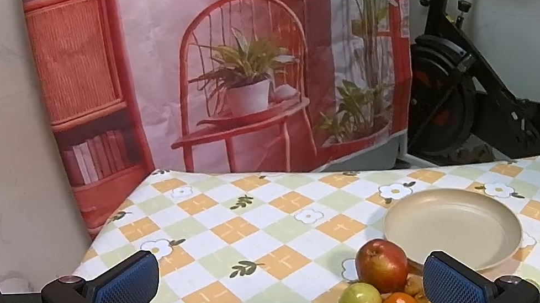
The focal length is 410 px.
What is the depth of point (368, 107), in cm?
145.1
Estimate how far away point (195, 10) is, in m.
0.96
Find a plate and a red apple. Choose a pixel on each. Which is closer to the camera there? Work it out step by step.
Plate: pixel (453, 227), depth ≈ 55.0 cm
Red apple: pixel (382, 264), depth ≈ 43.3 cm
Comparison: 43.3 < 55.0
Closer to the camera: red apple
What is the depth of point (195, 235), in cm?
60.4
